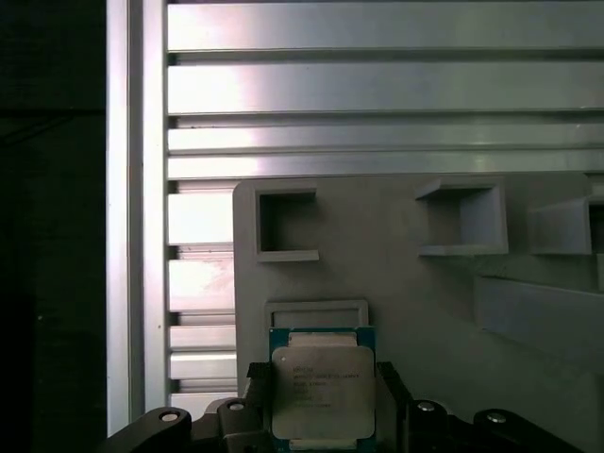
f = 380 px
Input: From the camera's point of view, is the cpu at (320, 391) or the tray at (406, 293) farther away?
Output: The tray
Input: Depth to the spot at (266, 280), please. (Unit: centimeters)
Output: 22.0cm
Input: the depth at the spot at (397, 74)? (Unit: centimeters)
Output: 23.3cm
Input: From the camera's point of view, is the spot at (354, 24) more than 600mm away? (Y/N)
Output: N
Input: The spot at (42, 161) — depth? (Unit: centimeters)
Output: 107.4cm
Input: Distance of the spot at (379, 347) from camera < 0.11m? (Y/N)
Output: N
